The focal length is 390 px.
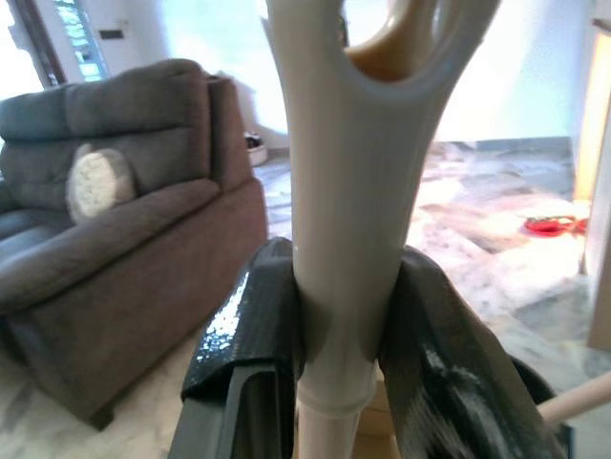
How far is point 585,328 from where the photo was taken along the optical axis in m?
1.09

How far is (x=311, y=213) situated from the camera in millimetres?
66

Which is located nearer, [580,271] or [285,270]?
[285,270]

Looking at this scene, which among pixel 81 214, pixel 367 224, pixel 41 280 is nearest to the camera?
pixel 367 224

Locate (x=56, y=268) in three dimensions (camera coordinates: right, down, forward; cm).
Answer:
(-56.1, 8.7, 86.4)

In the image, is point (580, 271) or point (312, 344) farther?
point (580, 271)

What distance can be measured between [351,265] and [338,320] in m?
0.01

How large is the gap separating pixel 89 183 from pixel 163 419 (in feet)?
2.40

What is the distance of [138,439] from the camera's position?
1.00m

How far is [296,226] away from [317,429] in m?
0.07

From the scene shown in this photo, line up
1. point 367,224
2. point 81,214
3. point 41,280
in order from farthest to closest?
point 81,214 > point 41,280 > point 367,224

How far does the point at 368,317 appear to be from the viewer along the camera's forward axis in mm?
75

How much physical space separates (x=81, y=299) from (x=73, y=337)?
8.8cm

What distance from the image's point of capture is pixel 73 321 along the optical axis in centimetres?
89.7

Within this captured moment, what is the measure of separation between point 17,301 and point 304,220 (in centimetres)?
98.8

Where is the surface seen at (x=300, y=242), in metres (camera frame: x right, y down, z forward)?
(-0.001, 0.002, 0.071)

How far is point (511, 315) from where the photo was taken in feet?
3.88

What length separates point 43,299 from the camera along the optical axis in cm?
85.2

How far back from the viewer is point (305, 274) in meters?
0.07

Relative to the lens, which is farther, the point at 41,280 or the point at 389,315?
the point at 41,280

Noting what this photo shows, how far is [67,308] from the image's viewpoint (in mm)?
883

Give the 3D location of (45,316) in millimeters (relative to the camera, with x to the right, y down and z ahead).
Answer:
(-579, 194, 855)
